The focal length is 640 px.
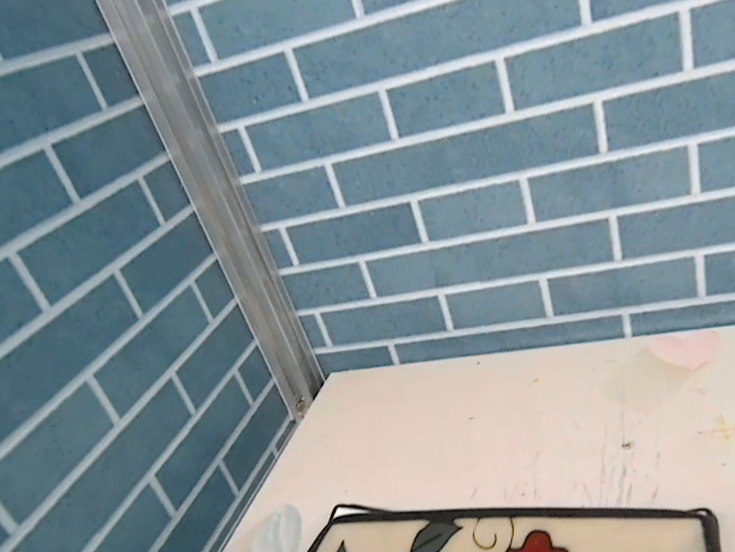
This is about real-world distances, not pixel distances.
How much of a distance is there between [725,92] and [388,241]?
28.0cm

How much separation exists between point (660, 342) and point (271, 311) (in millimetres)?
348

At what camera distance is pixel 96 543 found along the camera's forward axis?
1.429 ft

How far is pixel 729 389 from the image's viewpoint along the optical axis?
1.277 feet

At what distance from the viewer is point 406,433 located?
478 mm

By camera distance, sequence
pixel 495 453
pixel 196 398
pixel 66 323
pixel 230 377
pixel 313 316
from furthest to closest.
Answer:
pixel 313 316 → pixel 230 377 → pixel 196 398 → pixel 66 323 → pixel 495 453

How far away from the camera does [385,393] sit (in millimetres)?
539

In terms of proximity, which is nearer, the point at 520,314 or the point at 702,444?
the point at 702,444

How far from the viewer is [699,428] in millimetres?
370

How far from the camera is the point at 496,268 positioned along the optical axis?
0.532 meters

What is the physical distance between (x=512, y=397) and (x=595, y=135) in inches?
7.50

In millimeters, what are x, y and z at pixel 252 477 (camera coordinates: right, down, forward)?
(-99, 171, 575)

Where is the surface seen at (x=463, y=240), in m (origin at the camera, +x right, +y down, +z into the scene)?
(0.083, -0.024, 0.532)

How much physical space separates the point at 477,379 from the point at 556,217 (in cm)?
13.7

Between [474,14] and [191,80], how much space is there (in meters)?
0.233

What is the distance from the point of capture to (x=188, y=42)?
0.548m

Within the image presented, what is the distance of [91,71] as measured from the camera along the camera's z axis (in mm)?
509

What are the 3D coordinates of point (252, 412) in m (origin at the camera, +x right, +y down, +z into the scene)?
(-0.100, 0.120, 0.592)

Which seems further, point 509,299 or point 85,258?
point 509,299

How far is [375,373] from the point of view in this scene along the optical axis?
0.576m

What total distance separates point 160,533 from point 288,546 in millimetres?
116

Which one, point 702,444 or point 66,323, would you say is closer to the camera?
point 702,444

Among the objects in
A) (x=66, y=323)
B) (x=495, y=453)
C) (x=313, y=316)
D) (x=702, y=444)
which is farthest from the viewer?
(x=313, y=316)
